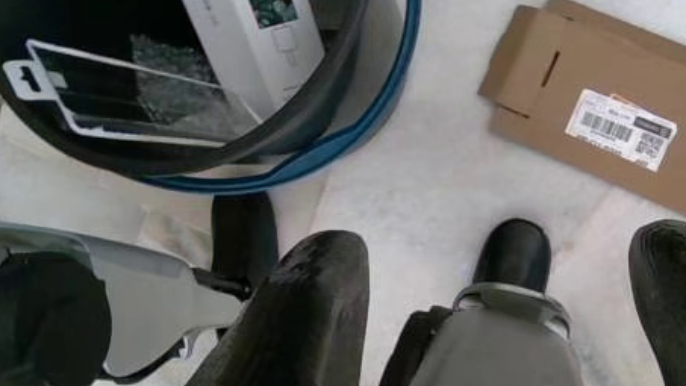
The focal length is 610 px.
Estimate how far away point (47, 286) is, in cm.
30.8
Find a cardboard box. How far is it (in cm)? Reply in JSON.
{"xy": [659, 117], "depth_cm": 57.2}
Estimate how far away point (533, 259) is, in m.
0.570
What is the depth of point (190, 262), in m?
0.672
